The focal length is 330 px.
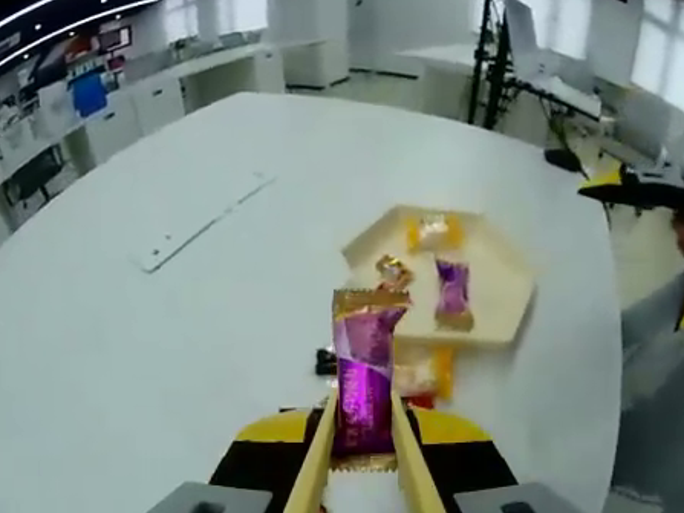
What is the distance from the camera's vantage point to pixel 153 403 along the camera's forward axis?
0.254 meters

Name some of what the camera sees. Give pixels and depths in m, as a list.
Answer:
- white bench (104, 356): 0.291 m
- tray (495, 322): 0.304 m
- purple snack packet (363, 377): 0.131 m

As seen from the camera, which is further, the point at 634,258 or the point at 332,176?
the point at 634,258

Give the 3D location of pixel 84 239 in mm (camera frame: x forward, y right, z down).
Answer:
(461, -480, -38)

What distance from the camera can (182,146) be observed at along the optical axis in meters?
0.723

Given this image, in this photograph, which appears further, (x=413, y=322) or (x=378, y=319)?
(x=413, y=322)

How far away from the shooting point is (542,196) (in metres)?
0.494

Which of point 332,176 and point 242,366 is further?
point 332,176

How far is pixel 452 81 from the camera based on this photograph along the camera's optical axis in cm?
201.2

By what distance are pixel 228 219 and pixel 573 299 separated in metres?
0.489

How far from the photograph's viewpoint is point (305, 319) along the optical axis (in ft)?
1.073

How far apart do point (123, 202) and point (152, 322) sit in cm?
36.0

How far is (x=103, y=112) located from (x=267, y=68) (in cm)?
164.6

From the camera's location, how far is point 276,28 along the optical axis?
3.658 metres

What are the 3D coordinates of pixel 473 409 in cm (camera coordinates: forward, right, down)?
(24.3, 11.4, 13.3)

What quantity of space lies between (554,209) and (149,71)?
12.780 feet

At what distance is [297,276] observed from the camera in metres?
0.373

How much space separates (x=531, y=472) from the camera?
19.1cm
